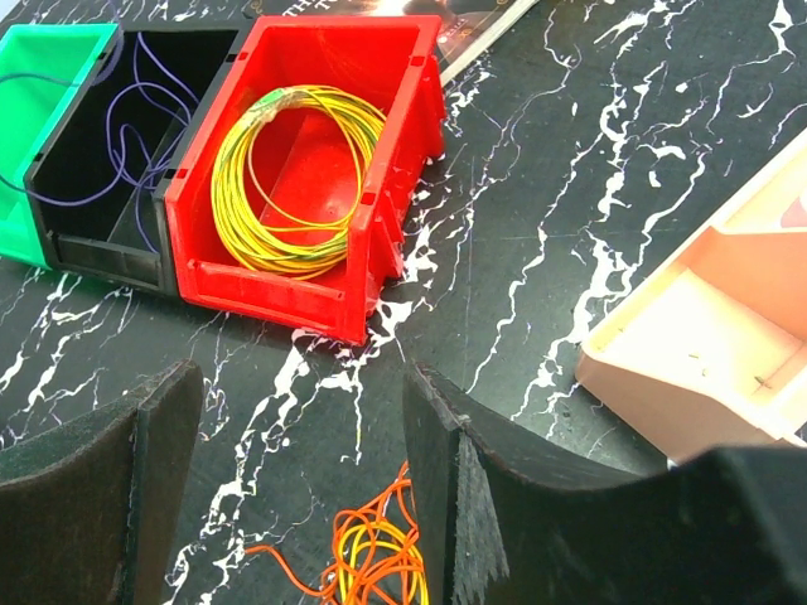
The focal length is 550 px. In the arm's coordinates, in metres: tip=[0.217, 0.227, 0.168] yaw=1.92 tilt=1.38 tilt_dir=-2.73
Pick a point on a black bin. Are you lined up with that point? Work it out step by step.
Black bin: pixel (100, 256)
Going straight down, the gripper lands at: (408, 477)
Offset right in the image ≈ -0.181 m
Offset up in the image ≈ 0.146 m
Image right, in the arm's axes = (cos(yaw), sin(yaw)) = (cos(1.92), sin(1.92)) = (-0.342, 0.940)
Image up, in the arm's axes = (-sin(yaw), cos(yaw)) = (-0.940, -0.342)
Move = offset right · image right + offset up · image up = -0.181 · (-0.342, 0.940) + 0.146 · (-0.940, -0.342) = (-0.075, -0.220) m
Target = tip + move = (0.217, 0.227) + (-0.075, -0.220) = (0.142, 0.007) m
Distance to move = √((-0.075)² + (-0.220)²) = 0.232 m
Lined up (within 0.02 m)? 0.232 ≥ 0.02, so no
